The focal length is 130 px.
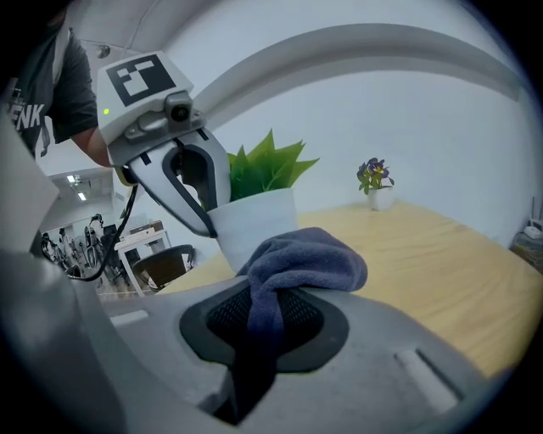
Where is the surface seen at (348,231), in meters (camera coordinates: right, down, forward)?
(0.179, 0.039, 0.269)

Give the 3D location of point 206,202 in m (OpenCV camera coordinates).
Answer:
(-0.063, -0.012, 0.118)

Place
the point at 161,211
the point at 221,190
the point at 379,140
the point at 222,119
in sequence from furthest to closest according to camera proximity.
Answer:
1. the point at 161,211
2. the point at 222,119
3. the point at 379,140
4. the point at 221,190

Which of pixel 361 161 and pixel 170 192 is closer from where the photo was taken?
pixel 170 192

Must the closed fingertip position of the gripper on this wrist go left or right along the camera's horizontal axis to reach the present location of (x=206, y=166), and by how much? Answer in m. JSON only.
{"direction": "left", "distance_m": 0.057}

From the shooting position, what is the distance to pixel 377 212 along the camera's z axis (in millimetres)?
316

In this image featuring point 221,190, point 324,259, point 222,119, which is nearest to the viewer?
point 324,259

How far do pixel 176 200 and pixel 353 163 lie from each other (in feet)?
1.852

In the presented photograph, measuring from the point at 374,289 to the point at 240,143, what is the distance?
71.5 centimetres

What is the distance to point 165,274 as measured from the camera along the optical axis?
2.272 ft

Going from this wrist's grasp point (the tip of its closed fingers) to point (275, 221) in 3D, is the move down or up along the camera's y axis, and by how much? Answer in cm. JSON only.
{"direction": "up", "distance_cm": 4.8}

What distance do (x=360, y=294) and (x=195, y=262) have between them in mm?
1223

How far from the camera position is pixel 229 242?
0.346 ft

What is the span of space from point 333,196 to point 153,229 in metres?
1.775

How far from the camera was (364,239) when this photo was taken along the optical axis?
21.6cm

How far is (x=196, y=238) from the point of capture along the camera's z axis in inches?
37.99

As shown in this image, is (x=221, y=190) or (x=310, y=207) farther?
(x=310, y=207)

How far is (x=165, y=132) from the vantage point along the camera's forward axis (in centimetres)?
8.5

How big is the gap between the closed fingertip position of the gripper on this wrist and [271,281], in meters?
0.025

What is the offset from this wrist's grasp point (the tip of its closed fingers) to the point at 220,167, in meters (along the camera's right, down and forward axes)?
(-0.045, -0.102, 0.016)

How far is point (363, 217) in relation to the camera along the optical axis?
1.042 ft

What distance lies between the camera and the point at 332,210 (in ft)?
1.558

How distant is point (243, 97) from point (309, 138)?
1.392ft

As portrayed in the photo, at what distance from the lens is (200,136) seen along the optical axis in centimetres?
11.4

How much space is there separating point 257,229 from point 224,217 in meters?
0.028

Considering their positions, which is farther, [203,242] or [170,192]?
[203,242]

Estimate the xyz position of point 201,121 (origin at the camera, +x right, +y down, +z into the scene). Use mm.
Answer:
(-72, -97, 107)
